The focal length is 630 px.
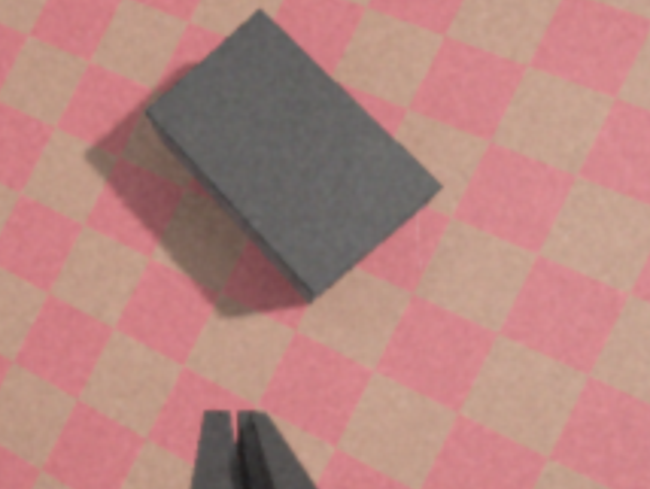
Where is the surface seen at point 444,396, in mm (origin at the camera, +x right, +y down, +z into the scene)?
(29, 41, 181)

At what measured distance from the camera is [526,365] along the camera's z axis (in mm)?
184

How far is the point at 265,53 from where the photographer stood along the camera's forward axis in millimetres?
168

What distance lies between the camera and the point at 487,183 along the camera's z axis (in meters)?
0.192

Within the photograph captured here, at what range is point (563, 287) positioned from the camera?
0.189 m

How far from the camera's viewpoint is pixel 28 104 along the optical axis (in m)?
0.187

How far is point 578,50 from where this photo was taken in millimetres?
201

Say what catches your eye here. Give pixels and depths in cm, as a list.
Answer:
- box [290,156]: 16.4 cm

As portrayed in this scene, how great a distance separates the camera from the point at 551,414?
0.182 meters

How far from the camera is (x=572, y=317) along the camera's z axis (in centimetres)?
18.7
